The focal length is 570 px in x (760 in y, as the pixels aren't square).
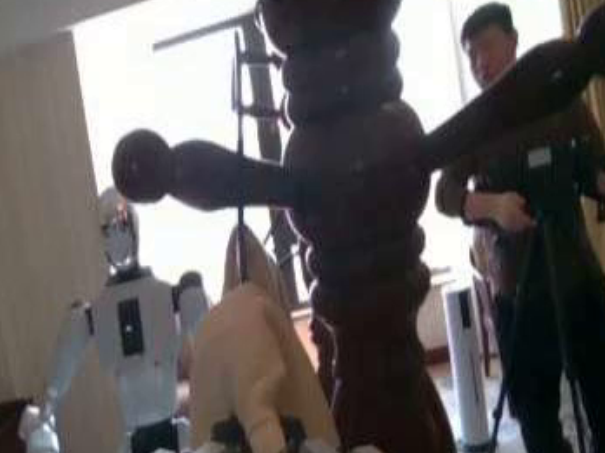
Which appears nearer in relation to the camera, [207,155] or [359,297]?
[207,155]

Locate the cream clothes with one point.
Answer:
(254, 351)

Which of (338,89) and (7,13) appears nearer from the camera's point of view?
(338,89)

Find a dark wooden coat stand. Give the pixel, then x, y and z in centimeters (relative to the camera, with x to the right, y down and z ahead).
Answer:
(350, 186), at (2.7, -1.7, 34.2)

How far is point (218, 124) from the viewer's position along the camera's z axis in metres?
4.585

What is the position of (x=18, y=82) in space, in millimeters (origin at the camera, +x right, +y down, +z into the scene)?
(-1831, -703, 3431)

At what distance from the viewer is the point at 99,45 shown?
3.974 meters

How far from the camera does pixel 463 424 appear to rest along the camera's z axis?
10.813 ft

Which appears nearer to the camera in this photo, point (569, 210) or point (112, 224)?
point (112, 224)

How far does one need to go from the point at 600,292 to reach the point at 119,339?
1.737 m

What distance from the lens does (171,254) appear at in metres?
4.385

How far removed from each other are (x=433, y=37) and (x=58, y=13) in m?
2.818

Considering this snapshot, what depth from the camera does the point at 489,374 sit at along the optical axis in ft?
11.405

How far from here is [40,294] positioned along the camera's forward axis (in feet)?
11.453

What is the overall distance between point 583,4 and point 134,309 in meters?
3.880

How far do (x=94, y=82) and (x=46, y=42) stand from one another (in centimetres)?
39.3

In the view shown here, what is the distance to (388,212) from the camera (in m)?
0.343

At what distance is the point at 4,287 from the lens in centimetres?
346.1

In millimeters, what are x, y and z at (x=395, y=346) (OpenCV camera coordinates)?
(55, 55, 358)
